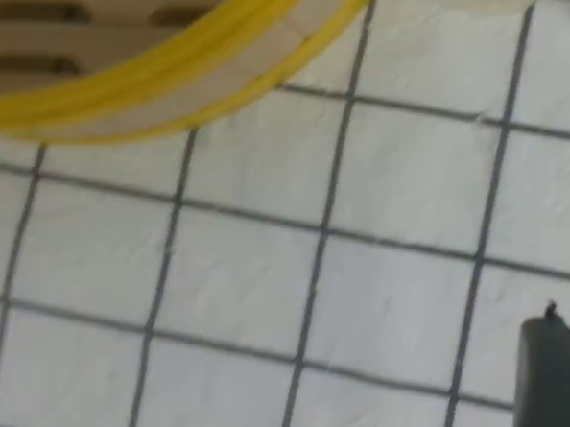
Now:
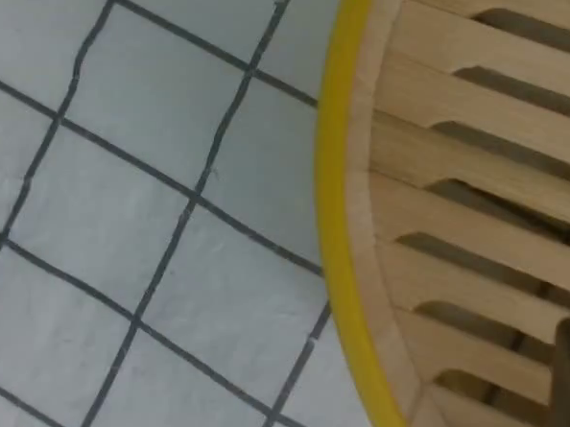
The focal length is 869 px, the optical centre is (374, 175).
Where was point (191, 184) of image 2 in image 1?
out of view
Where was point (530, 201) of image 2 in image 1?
out of view
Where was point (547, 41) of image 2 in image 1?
out of view
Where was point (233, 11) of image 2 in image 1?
out of view
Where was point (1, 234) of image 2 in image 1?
out of view
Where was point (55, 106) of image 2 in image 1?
out of view
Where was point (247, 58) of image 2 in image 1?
out of view
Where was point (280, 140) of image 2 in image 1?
out of view
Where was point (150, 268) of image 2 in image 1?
out of view
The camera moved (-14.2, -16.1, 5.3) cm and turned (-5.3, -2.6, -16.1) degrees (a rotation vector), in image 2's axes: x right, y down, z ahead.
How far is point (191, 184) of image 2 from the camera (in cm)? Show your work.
Match in image 1: out of view, so can't triangulate
Depth ≈ 25.0 cm
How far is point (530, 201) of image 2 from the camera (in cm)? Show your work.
Match in image 1: out of view, so can't triangulate
Depth ≈ 19.9 cm
